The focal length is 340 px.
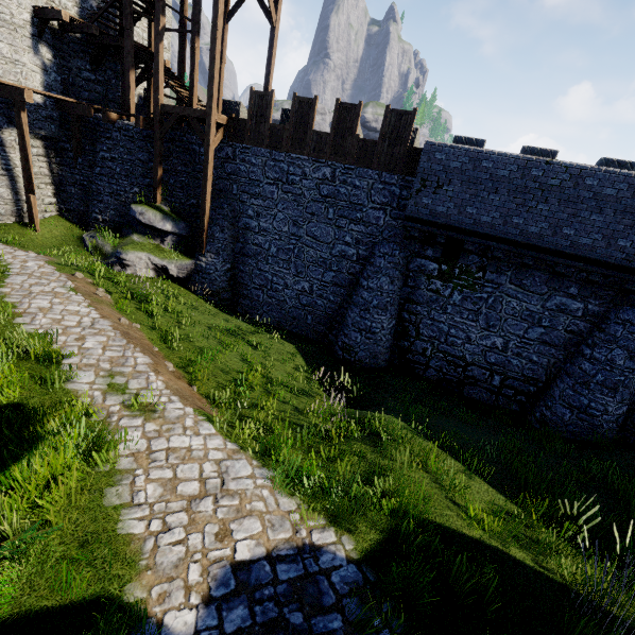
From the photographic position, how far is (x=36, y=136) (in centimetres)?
1677

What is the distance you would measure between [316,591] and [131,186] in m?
18.6

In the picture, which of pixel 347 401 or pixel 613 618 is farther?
pixel 347 401

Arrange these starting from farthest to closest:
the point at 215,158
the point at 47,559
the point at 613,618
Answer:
the point at 215,158 → the point at 613,618 → the point at 47,559

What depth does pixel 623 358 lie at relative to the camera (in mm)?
10579

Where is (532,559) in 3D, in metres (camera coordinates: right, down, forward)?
(3.43, 3.85, 5.41)

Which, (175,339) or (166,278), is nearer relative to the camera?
(175,339)

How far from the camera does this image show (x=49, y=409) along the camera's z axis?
19.3 feet

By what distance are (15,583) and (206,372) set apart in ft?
18.6

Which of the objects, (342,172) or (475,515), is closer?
(475,515)

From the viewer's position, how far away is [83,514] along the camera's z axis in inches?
179

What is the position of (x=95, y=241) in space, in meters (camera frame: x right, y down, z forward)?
(-10.71, -3.67, 16.45)

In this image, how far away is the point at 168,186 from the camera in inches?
661

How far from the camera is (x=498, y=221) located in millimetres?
11570

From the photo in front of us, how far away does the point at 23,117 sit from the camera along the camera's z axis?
14.6 metres

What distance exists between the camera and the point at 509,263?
12209mm

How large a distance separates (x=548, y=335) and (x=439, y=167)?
285 inches

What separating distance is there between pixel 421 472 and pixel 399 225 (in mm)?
9476

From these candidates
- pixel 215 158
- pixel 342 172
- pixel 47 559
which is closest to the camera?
pixel 47 559

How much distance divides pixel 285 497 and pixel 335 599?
1616 mm

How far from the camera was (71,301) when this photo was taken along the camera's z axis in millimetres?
9972

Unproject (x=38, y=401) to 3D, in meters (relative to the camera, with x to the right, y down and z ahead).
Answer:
(-5.00, 1.51, 6.15)

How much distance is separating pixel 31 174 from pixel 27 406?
14.8 meters
